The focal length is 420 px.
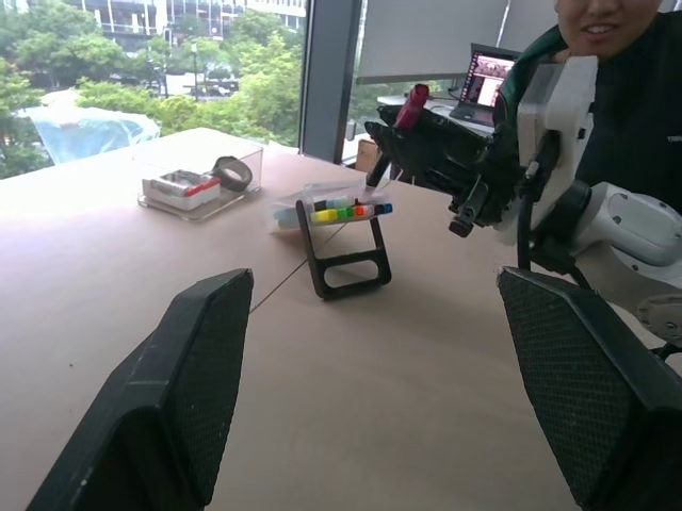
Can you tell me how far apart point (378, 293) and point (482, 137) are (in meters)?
0.199

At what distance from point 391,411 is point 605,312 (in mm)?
239

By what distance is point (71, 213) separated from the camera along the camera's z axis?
0.471 metres

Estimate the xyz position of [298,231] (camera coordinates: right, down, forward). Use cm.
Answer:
(-5.2, -3.1, 50.4)

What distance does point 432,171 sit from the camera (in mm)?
264

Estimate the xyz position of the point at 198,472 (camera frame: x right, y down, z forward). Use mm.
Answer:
(-23, 35, 66)

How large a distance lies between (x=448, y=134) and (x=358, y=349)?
18.1 cm

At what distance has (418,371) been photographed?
0.325 meters

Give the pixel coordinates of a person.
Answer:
[628, 64]

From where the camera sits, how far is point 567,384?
73mm

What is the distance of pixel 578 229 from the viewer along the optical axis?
0.813 ft

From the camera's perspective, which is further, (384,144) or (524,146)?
(384,144)

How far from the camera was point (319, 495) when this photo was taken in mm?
233

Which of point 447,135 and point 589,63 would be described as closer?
point 589,63

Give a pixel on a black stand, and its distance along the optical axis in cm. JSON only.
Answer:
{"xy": [347, 268], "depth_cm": 43.8}

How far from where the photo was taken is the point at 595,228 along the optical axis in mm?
238

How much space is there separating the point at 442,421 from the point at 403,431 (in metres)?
0.031

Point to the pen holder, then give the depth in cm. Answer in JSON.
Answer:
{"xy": [343, 216], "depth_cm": 38.8}

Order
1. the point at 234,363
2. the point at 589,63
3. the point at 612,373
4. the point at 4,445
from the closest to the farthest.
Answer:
the point at 612,373
the point at 234,363
the point at 589,63
the point at 4,445

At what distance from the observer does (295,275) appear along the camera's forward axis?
0.427 m
